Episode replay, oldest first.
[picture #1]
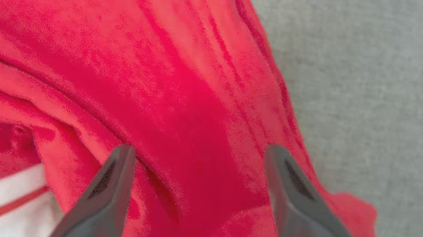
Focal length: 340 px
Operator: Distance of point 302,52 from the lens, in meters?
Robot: 0.144
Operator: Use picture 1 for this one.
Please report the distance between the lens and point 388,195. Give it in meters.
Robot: 0.155
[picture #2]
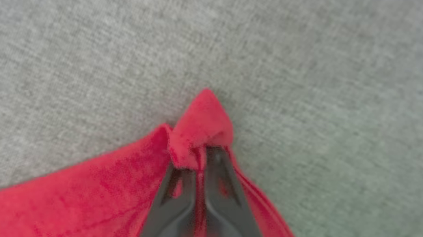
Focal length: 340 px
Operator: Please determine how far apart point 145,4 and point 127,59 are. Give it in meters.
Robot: 0.015
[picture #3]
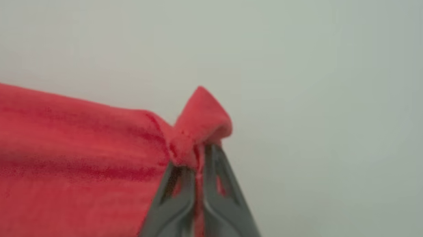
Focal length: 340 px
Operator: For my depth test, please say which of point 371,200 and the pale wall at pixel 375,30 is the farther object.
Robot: point 371,200
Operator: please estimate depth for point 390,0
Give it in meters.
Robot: 0.189
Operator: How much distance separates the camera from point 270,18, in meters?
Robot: 0.186
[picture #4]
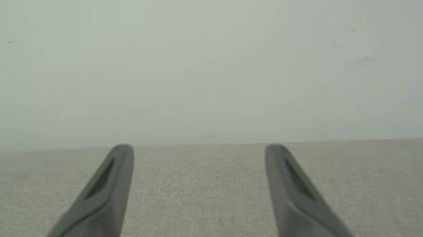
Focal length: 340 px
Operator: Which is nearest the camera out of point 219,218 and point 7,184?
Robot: point 219,218
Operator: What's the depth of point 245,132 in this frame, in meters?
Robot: 0.641
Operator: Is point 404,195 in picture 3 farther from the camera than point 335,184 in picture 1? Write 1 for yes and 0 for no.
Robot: 1
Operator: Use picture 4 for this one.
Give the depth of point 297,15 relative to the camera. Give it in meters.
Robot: 0.550
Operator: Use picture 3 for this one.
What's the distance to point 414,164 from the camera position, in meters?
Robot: 0.227
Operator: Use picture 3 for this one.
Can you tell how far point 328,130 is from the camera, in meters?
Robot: 0.212
